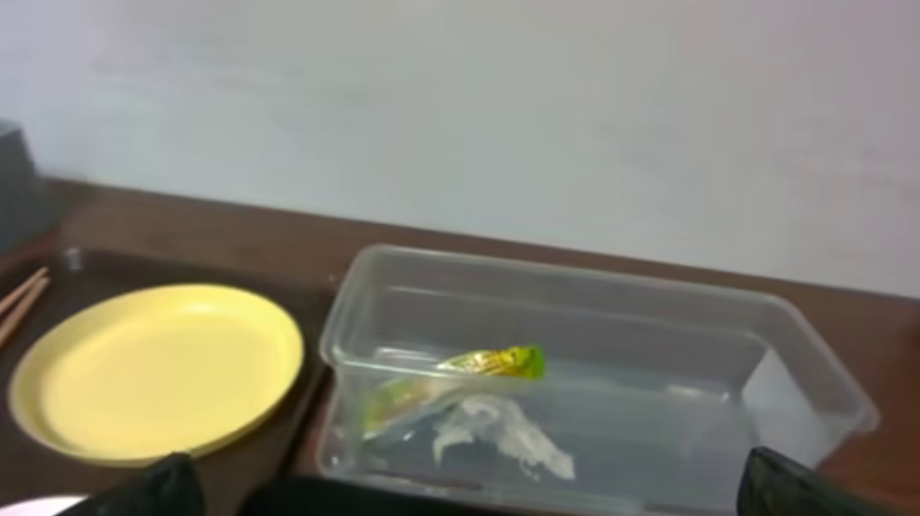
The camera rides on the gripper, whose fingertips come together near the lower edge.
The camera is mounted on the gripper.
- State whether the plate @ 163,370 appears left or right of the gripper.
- Left.
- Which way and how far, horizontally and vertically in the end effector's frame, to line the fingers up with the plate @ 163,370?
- 8.6 in left; 5.6 in down.
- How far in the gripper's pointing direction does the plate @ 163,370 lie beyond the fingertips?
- 10.6 in.
